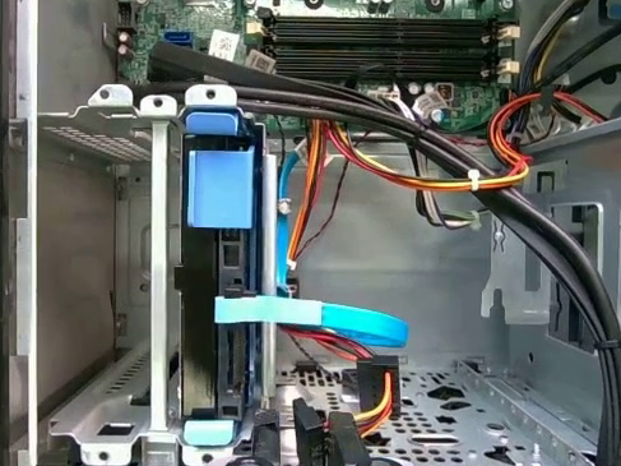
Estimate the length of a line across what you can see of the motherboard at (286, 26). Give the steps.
True span ≈ 23.3 cm
Edge pixels: (119, 26), (511, 26)
Apparent span = 511 - 119 = 392 px
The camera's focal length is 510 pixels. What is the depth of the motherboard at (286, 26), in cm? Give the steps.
Depth = focal length * true span / apparent span = 510 * 23.3 / 392 = 30.3 cm
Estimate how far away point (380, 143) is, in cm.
32.4
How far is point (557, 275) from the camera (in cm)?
20.9
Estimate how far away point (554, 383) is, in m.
0.266
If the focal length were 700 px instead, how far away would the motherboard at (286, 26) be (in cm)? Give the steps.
Depth = focal length * true span / apparent span = 700 * 23.3 / 392 = 41.6 cm
